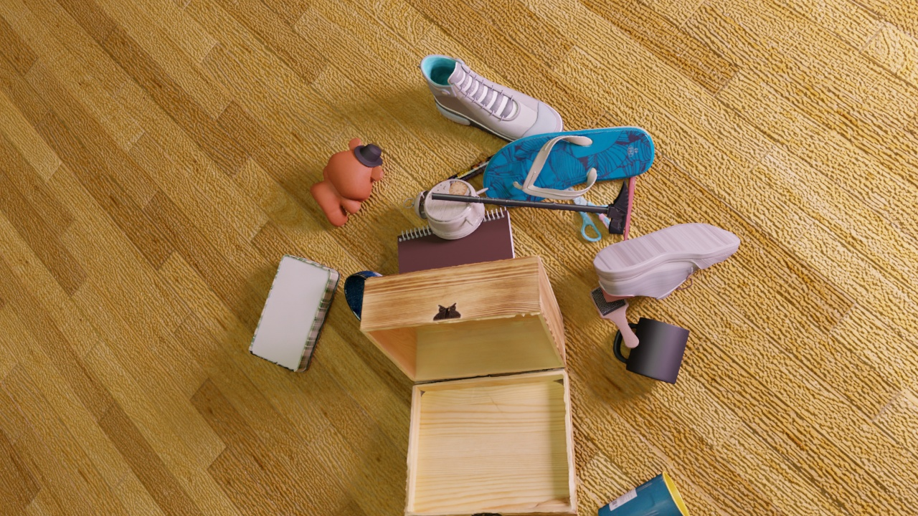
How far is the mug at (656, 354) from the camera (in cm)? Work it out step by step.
Opposite edges: (614, 338), (682, 357)
Actual span parallel to the image plane ≈ 11.3 cm
Apparent span = √((682 - 614)² + (357 - 338)²) = 71 px
Focal length ≈ 660 px
Distance from the camera = focal length × actual span / apparent span = 660 × 11.3 / 71 = 105.0 cm
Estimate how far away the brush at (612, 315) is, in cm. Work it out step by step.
Opposite edges: (600, 287), (630, 348)
Actual span parallel to the image plane ≈ 10.9 cm
Apparent span = √((630 - 600)² + (348 - 287)²) = 68 px
Distance from the camera = focal length × actual span / apparent span = 660 × 10.9 / 68 = 105.8 cm
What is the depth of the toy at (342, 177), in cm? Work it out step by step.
Opposite edges: (378, 146), (328, 220)
Actual span parallel to the image plane ≈ 16.6 cm
Apparent span = √((378 - 328)² + (220 - 146)²) = 89 px
Distance from the camera = focal length × actual span / apparent span = 660 × 16.6 / 89 = 123.1 cm
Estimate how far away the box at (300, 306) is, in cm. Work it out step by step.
Opposite edges: (314, 261), (277, 365)
Actual span parallel to the image plane ≈ 20.7 cm
Apparent span = √((314 - 277)² + (365 - 261)²) = 110 px
Distance from the camera = focal length × actual span / apparent span = 660 × 20.7 / 110 = 124.2 cm
